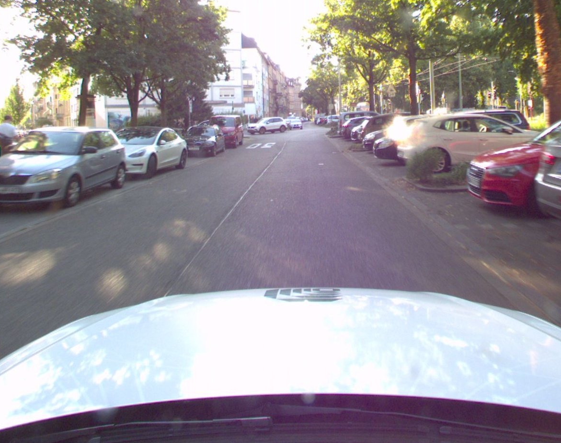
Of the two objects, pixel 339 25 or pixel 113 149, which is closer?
pixel 113 149

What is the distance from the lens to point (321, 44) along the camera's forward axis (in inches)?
1223

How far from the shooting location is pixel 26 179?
826 centimetres

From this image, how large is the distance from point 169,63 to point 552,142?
79.7ft

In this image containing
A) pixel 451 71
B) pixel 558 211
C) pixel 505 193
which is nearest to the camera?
pixel 558 211

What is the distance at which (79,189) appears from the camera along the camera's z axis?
9.29m

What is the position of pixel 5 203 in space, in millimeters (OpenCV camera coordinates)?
(-5009, -383, 8812)

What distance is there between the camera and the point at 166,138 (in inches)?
594

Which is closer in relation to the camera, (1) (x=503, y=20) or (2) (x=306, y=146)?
(1) (x=503, y=20)

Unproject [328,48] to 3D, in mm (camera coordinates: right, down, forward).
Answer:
(3416, -11831, 30523)

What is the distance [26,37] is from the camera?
67.1 ft

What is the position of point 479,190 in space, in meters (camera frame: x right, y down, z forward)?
(2.97, -0.46, 6.87)

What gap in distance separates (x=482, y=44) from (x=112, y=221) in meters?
18.4

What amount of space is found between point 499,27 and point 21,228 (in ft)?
54.6

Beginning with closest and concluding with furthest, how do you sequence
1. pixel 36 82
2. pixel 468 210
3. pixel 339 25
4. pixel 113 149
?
pixel 468 210 < pixel 113 149 < pixel 339 25 < pixel 36 82

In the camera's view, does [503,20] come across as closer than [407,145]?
No

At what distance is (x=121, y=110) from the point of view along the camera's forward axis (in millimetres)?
63872

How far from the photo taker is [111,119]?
63.5 m

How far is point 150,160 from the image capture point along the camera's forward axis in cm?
1326

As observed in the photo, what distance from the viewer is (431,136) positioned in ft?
36.8

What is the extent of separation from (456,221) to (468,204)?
4.41 ft

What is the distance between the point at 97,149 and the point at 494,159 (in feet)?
25.5

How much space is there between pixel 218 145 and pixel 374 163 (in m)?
9.83
